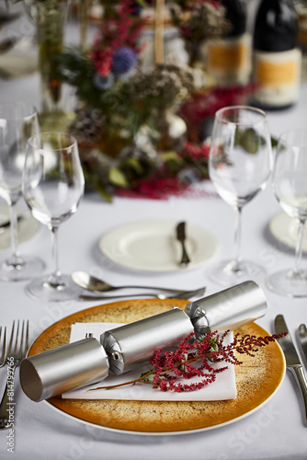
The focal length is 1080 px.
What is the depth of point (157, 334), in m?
1.232
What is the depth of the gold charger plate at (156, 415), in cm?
120.9
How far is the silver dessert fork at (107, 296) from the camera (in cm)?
143.1
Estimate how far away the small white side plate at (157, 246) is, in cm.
155.2
